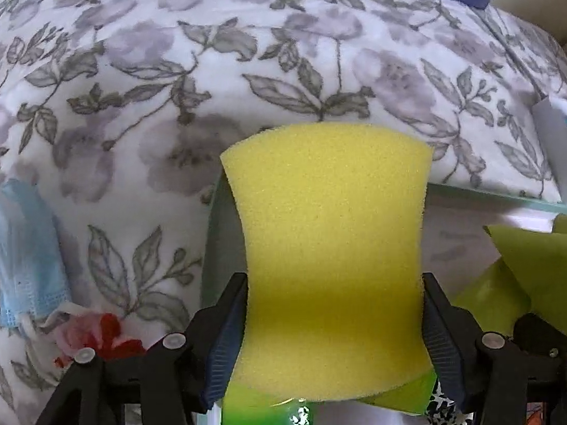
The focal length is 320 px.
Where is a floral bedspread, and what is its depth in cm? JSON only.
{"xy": [105, 85], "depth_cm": 18.7}
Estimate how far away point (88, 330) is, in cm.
12.2
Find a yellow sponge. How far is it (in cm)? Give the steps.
Position in the image: (330, 198)
Endpoints: (247, 261), (419, 261)
Size in pixels = 419 - 247 = 172 px
Real size ≈ 5.9 cm
Depth = focal length × real size / size in pixels = 320 × 5.9 / 172 = 11.0 cm
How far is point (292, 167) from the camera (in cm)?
10.4
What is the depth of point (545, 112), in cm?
27.2
